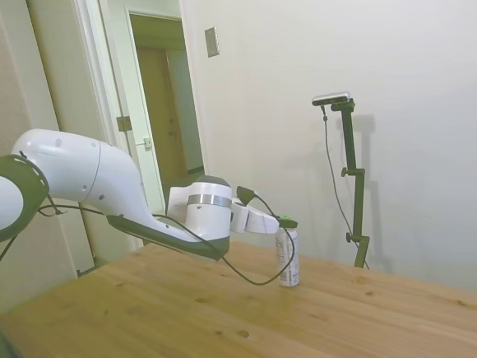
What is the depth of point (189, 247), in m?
0.622
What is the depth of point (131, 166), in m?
0.538
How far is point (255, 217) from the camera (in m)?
0.738
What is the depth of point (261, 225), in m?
0.741
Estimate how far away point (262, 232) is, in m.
0.744
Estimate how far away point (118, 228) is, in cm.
56.1
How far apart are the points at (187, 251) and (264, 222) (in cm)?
20.3
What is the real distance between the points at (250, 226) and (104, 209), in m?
0.330
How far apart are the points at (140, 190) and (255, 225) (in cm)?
29.5
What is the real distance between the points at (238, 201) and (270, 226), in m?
0.100
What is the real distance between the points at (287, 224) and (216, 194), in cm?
26.7
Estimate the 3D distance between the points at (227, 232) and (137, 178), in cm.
22.7
